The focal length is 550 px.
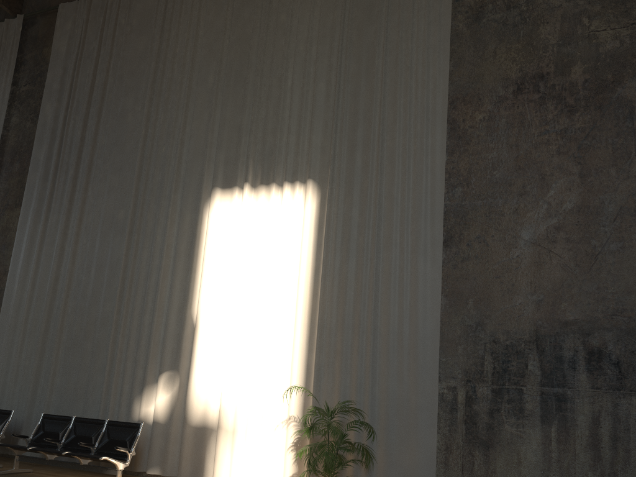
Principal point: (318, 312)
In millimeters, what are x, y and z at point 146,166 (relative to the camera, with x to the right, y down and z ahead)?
(-2847, -2421, 9081)

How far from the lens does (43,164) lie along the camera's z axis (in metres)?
10.0

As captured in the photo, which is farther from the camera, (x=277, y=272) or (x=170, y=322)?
(x=170, y=322)

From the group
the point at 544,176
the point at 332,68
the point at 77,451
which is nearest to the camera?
the point at 544,176

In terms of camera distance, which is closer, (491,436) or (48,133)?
(491,436)

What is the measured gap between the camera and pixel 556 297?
21.4 ft

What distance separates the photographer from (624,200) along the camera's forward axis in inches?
254

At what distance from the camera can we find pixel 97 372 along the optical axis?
28.4 ft

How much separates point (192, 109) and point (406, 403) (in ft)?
19.6

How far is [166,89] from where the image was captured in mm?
9279

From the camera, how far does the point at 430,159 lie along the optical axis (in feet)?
24.0

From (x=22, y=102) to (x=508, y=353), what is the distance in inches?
409

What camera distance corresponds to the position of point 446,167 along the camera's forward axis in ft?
24.1

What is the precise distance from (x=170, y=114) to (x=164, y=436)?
5275mm

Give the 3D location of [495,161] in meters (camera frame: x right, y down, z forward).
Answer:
(2.31, -1.97, 7.12)

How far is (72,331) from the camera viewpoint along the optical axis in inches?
355

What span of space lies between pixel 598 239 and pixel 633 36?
105 inches

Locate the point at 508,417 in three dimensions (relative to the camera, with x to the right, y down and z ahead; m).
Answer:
(2.26, 1.25, 6.46)

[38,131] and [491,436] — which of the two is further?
[38,131]

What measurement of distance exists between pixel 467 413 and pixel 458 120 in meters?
3.93

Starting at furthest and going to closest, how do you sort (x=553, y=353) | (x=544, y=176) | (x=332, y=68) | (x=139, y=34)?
(x=139, y=34)
(x=332, y=68)
(x=544, y=176)
(x=553, y=353)

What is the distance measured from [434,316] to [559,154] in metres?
2.56

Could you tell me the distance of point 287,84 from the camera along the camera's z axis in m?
8.42
